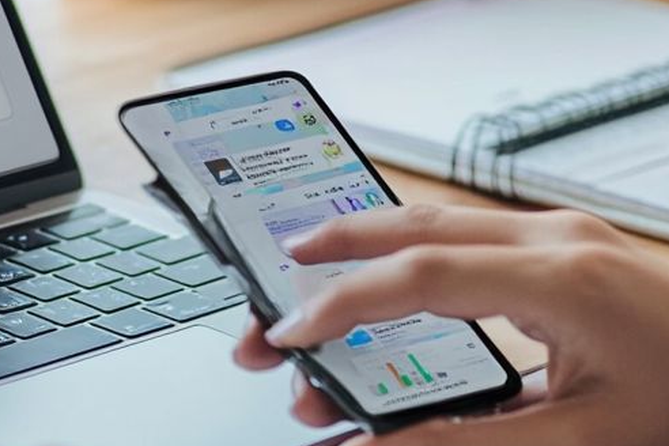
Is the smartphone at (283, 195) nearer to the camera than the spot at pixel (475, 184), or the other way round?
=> smartphone at (283, 195)
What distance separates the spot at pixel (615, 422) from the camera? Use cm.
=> 94.0
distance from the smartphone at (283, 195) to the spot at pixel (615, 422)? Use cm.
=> 12.5
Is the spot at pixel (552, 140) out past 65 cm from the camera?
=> yes
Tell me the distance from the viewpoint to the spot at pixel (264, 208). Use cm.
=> 98.9
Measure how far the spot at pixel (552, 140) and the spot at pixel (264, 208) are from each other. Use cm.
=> 24.1
